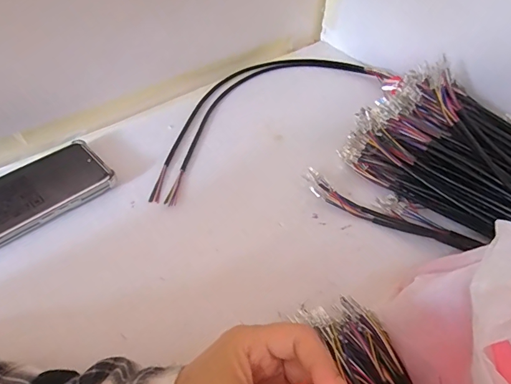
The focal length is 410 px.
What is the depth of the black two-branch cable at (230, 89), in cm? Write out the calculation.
Endpoints: (148, 202), (382, 71)
Physical size ≈ 32.9 cm
Apparent size = sqrt((382 - 148)^2 + (202 - 71)^2) = 268 px
Depth = focal length * physical size / apparent size = 410 * 32.9 / 268 = 50.3 cm
